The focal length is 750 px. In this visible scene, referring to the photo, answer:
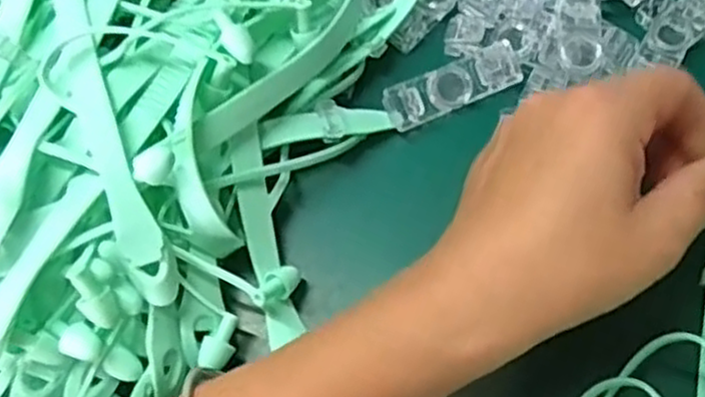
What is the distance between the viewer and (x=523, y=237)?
0.221 m

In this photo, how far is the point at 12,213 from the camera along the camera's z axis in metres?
0.273

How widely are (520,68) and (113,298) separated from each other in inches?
7.46

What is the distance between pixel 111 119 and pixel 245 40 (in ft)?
0.186

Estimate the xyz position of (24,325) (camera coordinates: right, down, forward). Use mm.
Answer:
(-114, 45, 275)

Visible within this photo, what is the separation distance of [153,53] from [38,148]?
0.056 m

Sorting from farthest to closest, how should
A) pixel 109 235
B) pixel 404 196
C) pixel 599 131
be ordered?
pixel 404 196 → pixel 109 235 → pixel 599 131

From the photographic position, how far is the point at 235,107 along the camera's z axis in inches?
11.70

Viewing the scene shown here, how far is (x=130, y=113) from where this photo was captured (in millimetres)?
292

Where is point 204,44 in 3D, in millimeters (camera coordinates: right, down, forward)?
(-57, -59, 303)

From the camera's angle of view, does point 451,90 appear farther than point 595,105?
Yes

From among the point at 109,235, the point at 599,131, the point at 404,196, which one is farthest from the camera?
the point at 404,196

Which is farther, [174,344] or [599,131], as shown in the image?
[174,344]

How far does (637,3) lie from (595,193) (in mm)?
156

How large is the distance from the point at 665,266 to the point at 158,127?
0.188 m

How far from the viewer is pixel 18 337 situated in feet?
0.896

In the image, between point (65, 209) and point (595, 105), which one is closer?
point (595, 105)

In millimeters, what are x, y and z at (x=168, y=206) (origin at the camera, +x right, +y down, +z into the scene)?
(-68, 3, 291)

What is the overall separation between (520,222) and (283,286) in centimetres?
10.8

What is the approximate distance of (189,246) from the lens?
295 millimetres

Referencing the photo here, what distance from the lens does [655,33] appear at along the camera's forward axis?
1.075ft

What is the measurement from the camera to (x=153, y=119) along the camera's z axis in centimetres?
29.5

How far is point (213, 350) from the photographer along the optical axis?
0.928 ft
